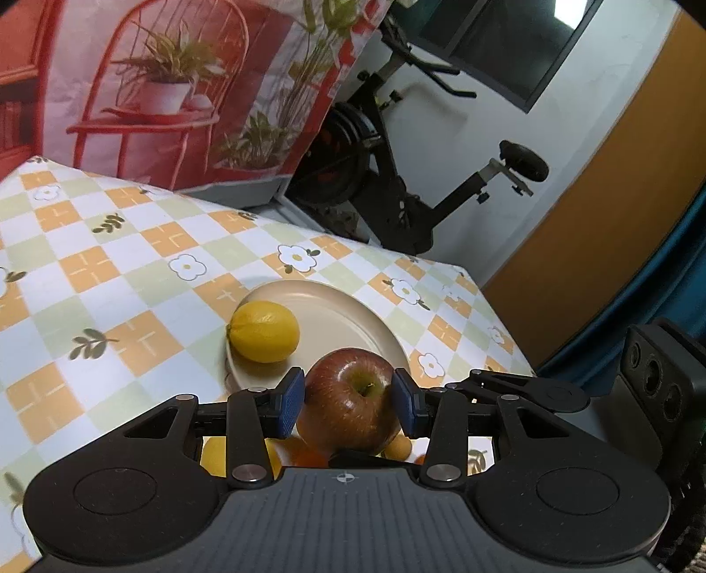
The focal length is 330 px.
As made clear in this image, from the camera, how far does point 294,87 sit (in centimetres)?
94.3

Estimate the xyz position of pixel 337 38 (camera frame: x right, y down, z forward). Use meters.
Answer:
(-0.029, -0.890, 0.873)

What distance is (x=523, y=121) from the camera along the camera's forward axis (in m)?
1.130

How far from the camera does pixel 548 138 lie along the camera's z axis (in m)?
1.100

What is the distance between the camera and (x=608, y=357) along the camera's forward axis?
658mm

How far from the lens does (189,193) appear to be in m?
0.937

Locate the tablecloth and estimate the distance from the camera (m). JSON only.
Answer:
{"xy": [133, 282], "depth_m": 0.284}

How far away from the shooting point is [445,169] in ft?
4.541

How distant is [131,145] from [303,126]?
68.7cm

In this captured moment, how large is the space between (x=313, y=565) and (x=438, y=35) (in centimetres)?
190.5

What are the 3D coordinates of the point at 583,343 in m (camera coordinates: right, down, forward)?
(0.720, 0.136, 0.802)

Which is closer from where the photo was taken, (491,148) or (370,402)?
(370,402)

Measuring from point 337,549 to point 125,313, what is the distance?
0.299m

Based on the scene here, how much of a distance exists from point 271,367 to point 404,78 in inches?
61.00

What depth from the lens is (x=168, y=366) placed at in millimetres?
249

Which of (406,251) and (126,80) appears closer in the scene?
(126,80)

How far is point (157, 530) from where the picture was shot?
0.127 ft

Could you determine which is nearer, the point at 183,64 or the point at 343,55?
the point at 183,64

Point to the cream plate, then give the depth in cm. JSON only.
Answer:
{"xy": [353, 318], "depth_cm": 39.0}
